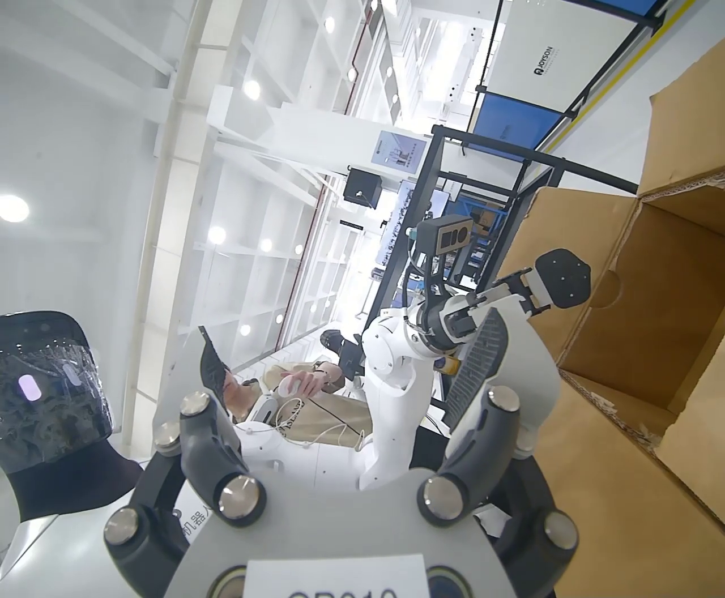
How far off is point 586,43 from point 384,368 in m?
3.058

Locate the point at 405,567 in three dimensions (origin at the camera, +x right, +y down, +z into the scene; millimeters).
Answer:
(10, 50, 49)

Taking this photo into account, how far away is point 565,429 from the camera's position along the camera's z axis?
0.926ft

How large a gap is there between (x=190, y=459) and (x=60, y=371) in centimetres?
45.3

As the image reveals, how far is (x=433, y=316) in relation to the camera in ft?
1.048

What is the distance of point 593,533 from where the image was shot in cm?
19.4

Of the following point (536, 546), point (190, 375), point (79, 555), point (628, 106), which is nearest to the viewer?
point (536, 546)

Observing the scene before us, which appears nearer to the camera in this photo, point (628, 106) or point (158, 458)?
point (158, 458)

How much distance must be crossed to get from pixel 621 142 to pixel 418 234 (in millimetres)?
2260

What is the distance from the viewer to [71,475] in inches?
12.63

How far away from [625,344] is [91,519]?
2.209 feet

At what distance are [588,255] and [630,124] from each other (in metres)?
2.152

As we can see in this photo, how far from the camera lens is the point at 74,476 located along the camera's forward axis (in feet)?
1.059

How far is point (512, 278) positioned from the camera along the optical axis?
29.2 centimetres

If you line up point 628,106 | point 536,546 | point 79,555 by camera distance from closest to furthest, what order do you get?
point 536,546 → point 79,555 → point 628,106

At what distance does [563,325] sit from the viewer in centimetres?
35.2

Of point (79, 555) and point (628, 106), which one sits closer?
point (79, 555)

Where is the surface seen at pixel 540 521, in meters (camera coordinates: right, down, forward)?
(0.047, 0.056, 0.065)

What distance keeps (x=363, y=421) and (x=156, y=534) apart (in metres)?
1.044

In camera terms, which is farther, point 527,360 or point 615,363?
point 615,363

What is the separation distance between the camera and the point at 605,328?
1.075ft

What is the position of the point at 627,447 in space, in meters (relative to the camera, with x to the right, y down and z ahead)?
(0.223, 0.120, 0.204)

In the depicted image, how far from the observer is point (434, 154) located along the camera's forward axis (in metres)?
0.811
